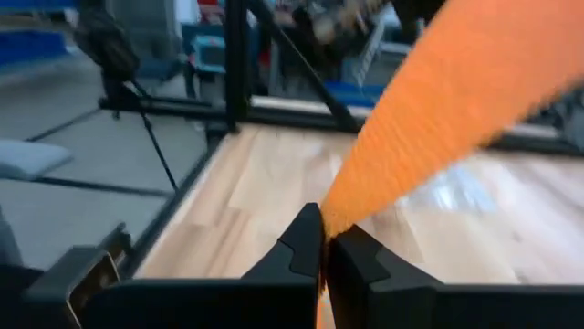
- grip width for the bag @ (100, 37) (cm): 7.7
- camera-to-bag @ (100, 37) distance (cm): 51.0
